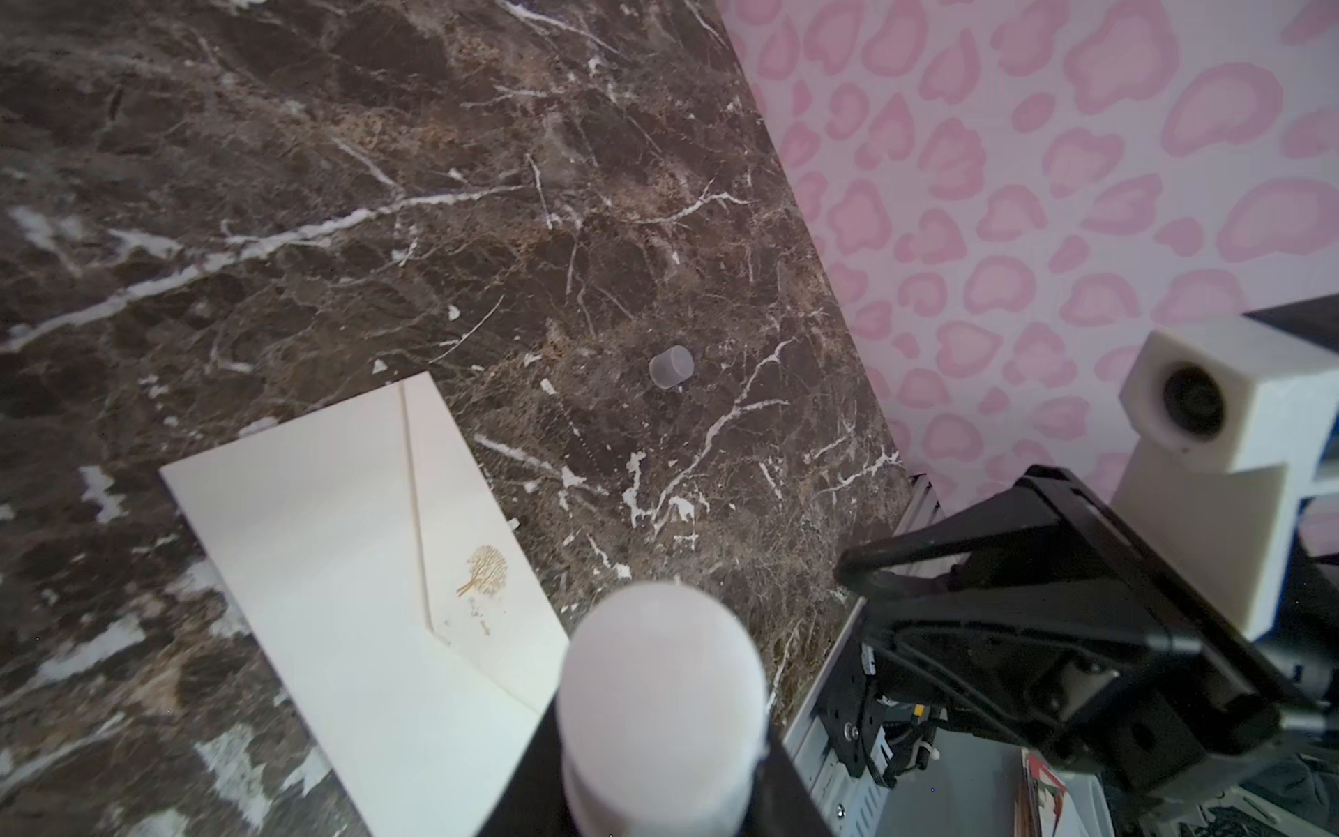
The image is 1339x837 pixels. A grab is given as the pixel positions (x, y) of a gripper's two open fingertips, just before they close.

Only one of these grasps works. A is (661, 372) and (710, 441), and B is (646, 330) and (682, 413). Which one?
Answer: B

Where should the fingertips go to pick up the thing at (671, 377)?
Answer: [[653, 342], [679, 398]]

